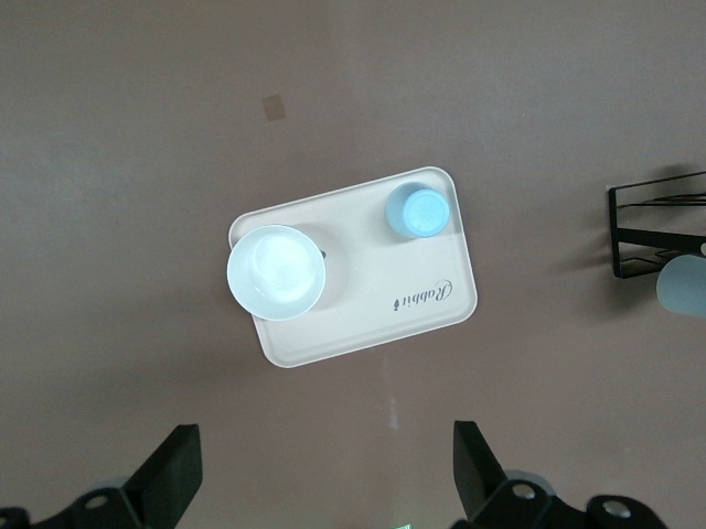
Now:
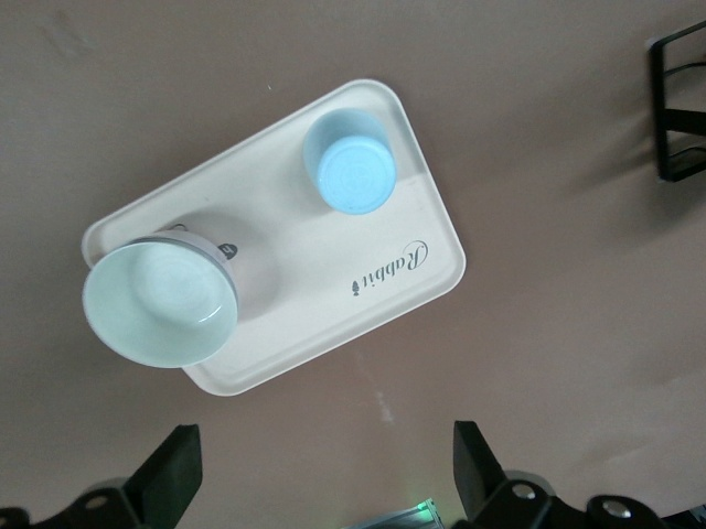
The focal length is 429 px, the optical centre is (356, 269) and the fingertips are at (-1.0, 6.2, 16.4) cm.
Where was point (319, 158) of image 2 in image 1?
[406, 197]
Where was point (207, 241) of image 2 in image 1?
[312, 241]
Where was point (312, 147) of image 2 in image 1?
[396, 197]
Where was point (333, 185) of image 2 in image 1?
[412, 214]
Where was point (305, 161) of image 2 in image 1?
[387, 207]
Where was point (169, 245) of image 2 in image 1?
[289, 235]
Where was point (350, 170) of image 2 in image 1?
[423, 208]
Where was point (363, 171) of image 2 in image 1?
[431, 210]
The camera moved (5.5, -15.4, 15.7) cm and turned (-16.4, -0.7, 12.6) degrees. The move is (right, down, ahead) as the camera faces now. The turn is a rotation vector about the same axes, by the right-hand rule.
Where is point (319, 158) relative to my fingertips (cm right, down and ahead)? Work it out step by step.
In image 1: (406, 197)
Lens distortion: small
With the camera's turn undone = (406, 197) rotated by (16.4, 0.7, -12.6) degrees = (383, 50)
Parallax in y = 50 - 158 = -108 px
Pixels from centre = 50 - 269 = -219 px
Depth = (focal length * move down - pixels from centre * move ahead) / parallax = (429 * (-15.4) - (-219) * 15.7) / (-108) = (-6606.6 - (-3438.3)) / (-108) = -3168.3 / (-108) = 29.3 cm
Right of the camera = (x - centre x) * depth / focal length = (319 - 356) * 29.3 / 429 = -2.5 cm
Down from the camera = (y - centre y) * depth / focal length = (158 - 269) * 29.3 / 429 = -7.6 cm
Offset = (right, down, depth) - fingertips = (-2.5, -7.6, 29.3) - (-1.0, 6.2, 16.4) = (-1.5, -13.8, 12.9) cm
Would closing now pinch that exact spot? no
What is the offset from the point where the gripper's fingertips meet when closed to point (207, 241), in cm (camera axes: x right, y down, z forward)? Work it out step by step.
In image 1: (312, 241)
Lens distortion: small
With the camera's turn undone = (312, 241) rotated by (16.4, 0.7, -12.6) degrees = (295, 124)
Parallax in y = 124 - 241 = -117 px
Pixels from centre = 124 - 269 = -145 px
Depth = (focal length * move down - pixels from centre * move ahead) / parallax = (429 * (-15.4) - (-145) * 15.7) / (-117) = (-6606.6 - (-2276.5)) / (-117) = -4330.1 / (-117) = 37.0 cm
Right of the camera = (x - centre x) * depth / focal length = (207 - 356) * 37.0 / 429 = -12.9 cm
Down from the camera = (y - centre y) * depth / focal length = (241 - 269) * 37.0 / 429 = -2.4 cm
Offset = (right, down, depth) - fingertips = (-12.9, -2.4, 37.0) - (-1.0, 6.2, 16.4) = (-11.9, -8.6, 20.6) cm
Would closing now pinch that exact spot? no
